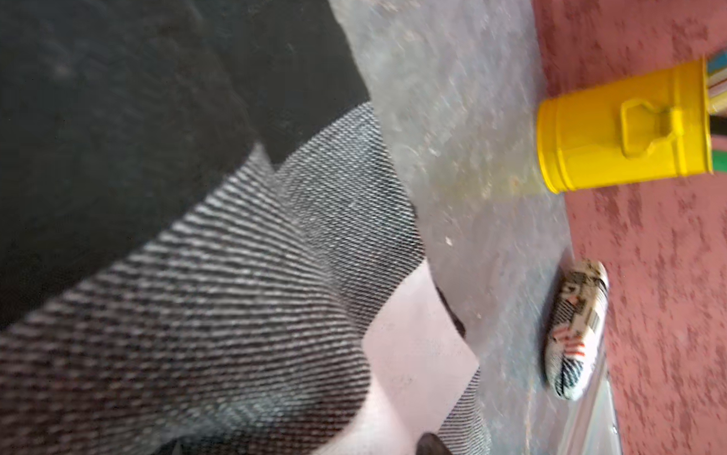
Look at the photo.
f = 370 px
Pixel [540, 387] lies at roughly 38 cm from the camera.
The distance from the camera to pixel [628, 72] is 46 cm.
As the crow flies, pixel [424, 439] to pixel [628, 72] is 50 cm.
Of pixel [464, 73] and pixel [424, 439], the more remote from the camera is pixel [464, 73].
